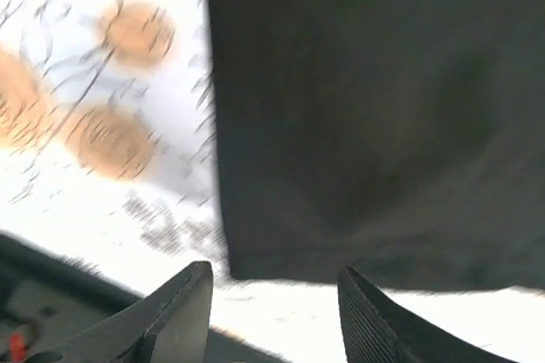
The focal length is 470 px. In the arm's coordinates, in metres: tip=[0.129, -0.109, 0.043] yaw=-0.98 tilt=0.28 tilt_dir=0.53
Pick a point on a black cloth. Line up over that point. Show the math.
Black cloth: at (440, 97)
Going straight down, the gripper lands at: (269, 223)
Gap right in the picture ~ 0.053 m
Gap up in the picture ~ 0.050 m
Picture right, in the arm's axes = (cos(yaw), sin(yaw)) = (cos(-0.98), sin(-0.98)) = (0.557, -0.830)
Picture up, in the arm's axes = (-sin(yaw), cos(yaw)) = (0.830, 0.557)
Move = gap right * picture right + gap up * picture up = 0.053 * (0.557, -0.830) + 0.050 * (0.830, 0.557) = (0.071, -0.016) m
Target = tip + move = (0.129, -0.109) + (0.071, -0.016) = (0.200, -0.125) m
Length of the move = sqrt(0.071**2 + (-0.016)**2) = 0.073 m
Lined up to begin with (within 0.02 m)? 0.073 >= 0.02, so no
